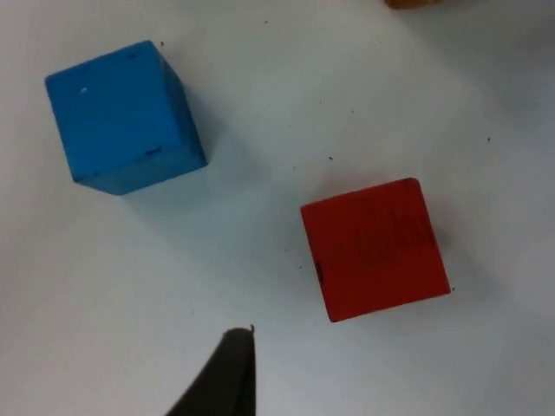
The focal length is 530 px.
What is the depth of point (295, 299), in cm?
26.0
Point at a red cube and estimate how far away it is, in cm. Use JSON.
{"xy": [376, 256], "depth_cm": 21.1}
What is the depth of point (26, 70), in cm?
28.1
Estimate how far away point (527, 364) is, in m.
0.249
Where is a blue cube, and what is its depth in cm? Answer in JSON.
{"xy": [124, 119], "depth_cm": 22.5}
